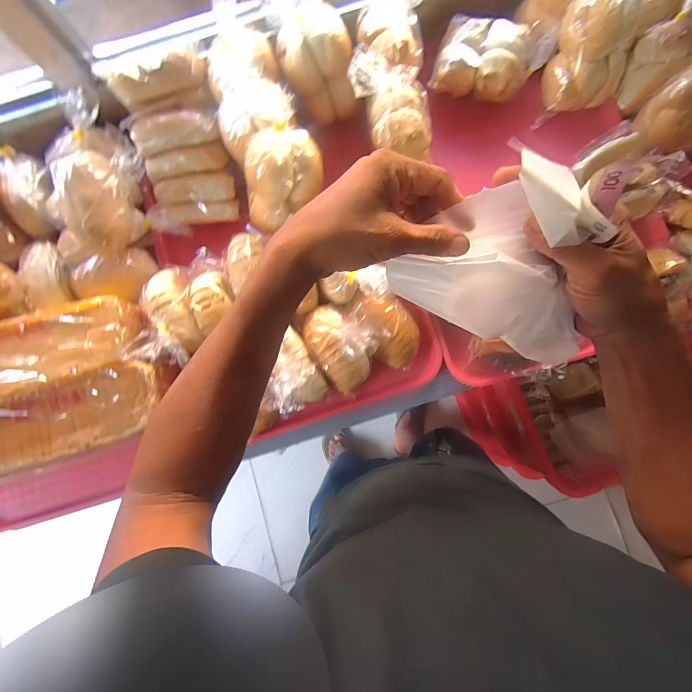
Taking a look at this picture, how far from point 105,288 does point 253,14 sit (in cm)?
45.5

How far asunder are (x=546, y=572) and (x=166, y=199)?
0.68m

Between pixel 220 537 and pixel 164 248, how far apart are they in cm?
105.7

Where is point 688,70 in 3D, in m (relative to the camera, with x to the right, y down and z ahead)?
(0.514, -0.412, 0.532)

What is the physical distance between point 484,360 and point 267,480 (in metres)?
1.00

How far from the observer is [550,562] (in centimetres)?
22.6

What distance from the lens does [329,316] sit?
1.711ft

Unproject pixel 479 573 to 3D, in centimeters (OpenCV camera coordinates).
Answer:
(8.5, 14.4, 22.5)

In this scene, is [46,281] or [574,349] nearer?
[574,349]

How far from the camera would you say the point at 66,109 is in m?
0.54

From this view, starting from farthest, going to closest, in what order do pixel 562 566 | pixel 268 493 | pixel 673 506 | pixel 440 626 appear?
pixel 268 493, pixel 673 506, pixel 562 566, pixel 440 626

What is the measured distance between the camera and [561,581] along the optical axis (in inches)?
8.35

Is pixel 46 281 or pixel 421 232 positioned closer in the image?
pixel 421 232

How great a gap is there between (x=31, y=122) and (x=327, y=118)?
507 millimetres

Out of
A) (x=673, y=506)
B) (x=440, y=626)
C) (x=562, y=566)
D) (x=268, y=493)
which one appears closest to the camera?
(x=440, y=626)

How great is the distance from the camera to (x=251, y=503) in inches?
50.75

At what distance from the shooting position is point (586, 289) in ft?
0.80

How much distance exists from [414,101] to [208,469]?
0.55 metres

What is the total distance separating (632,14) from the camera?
1.687ft

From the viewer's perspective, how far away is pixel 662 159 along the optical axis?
539mm

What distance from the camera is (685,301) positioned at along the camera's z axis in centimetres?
55.7

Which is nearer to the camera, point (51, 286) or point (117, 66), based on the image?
point (117, 66)

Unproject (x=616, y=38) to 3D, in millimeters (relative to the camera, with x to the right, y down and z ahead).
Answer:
(401, -457, 527)
